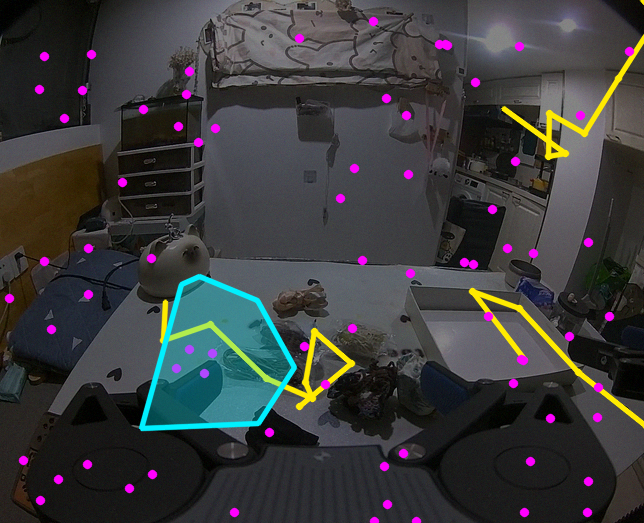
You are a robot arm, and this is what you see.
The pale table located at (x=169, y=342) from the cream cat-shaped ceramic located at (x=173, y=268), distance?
Approximately 16.8 cm.
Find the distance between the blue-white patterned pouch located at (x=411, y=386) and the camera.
Approximately 36.2 cm.
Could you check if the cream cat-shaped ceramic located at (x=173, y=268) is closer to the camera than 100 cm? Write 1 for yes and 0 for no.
1
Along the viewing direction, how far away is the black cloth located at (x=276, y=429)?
Approximately 31.0 cm.
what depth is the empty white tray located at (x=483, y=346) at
Approximately 51.2 cm.
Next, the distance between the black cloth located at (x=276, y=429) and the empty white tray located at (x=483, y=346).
Approximately 41.8 cm.
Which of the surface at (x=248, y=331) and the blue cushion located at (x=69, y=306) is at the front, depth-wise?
The surface at (x=248, y=331).
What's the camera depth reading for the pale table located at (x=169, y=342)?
Approximately 46.3 cm.
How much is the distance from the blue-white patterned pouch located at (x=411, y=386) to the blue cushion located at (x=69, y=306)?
Approximately 90.1 cm.
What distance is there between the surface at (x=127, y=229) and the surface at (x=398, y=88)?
Approximately 124.7 cm.
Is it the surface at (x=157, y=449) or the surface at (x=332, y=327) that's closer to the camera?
The surface at (x=157, y=449).
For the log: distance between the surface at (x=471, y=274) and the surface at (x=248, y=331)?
Approximately 63.7 cm.
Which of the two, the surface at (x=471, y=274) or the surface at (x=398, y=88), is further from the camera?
The surface at (x=398, y=88).
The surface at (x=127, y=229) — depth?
Approximately 97.5 cm.
